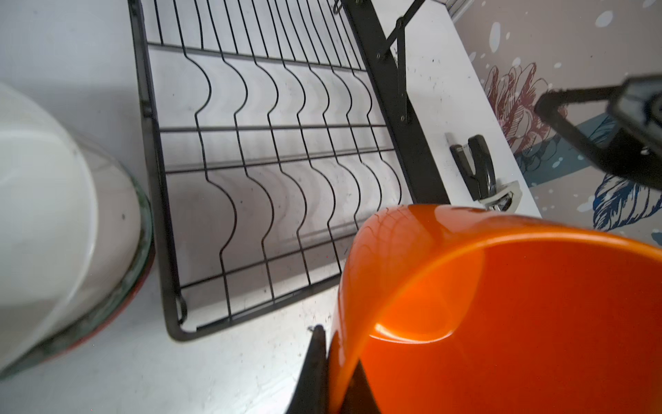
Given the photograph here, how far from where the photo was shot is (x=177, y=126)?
228 mm

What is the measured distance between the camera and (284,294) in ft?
0.74

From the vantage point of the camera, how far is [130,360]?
0.17 metres

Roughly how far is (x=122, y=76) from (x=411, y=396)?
336 mm

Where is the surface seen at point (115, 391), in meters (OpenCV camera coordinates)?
(-0.152, 0.125, 0.165)

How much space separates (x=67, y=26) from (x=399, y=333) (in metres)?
0.38

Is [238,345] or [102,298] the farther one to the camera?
[238,345]

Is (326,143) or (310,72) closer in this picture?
(326,143)

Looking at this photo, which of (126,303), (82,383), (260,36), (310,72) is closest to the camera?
(126,303)

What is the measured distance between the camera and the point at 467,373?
12.5 centimetres

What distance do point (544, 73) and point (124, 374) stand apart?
82.5 cm

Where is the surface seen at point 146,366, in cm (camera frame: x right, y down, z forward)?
(-13.8, 11.6, 17.5)

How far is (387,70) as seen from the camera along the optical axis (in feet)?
1.06

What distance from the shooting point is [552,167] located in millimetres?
540

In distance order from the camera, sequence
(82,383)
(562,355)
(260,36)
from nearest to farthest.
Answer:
(562,355)
(82,383)
(260,36)

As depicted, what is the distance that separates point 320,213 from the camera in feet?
0.85

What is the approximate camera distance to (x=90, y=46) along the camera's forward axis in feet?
0.73

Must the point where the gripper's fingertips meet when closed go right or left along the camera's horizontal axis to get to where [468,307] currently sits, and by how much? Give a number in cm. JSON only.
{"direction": "right", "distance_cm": 8.1}

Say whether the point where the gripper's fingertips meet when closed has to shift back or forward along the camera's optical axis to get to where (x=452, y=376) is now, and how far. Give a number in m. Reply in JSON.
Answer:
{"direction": "forward", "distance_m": 0.032}

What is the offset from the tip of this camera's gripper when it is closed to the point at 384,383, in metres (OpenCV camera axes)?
(0.029, 0.035, 0.024)

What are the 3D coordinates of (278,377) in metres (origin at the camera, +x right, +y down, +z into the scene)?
(-0.046, 0.148, 0.210)

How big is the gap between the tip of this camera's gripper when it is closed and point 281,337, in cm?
15.0

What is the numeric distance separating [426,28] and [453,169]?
0.34m

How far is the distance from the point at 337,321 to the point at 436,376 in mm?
89

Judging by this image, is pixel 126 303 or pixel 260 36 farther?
pixel 260 36

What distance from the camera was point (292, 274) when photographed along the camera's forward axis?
237 millimetres

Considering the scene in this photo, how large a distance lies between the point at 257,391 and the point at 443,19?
0.79m
